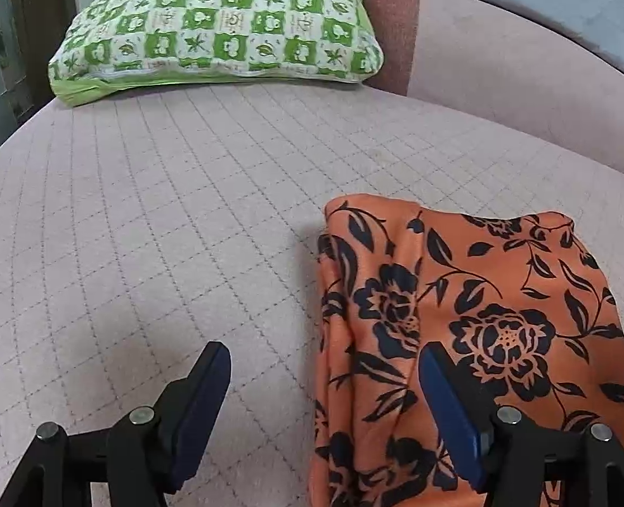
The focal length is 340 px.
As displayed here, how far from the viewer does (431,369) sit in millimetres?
103

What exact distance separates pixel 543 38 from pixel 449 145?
0.326m

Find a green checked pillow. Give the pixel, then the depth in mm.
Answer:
(223, 20), 347 mm

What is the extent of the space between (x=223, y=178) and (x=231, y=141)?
0.064 meters

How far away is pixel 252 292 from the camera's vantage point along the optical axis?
0.215m

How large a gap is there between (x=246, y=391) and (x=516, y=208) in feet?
0.995

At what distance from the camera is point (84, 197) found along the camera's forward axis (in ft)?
0.868

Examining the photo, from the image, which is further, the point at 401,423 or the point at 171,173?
the point at 171,173

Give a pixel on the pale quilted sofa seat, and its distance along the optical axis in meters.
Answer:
(145,232), 0.241 meters

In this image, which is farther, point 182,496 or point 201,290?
point 201,290

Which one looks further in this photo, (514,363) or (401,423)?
(514,363)

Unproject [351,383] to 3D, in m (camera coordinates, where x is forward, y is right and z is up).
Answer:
(0.162, 0.019, -0.064)

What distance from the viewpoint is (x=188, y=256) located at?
230 mm

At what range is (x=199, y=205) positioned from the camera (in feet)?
0.869

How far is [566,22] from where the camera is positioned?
413mm

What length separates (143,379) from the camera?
0.168 m

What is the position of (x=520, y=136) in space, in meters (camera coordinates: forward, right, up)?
(0.442, 0.320, 0.183)

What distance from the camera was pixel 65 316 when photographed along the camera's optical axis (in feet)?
0.609

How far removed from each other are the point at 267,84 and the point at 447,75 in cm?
27.7
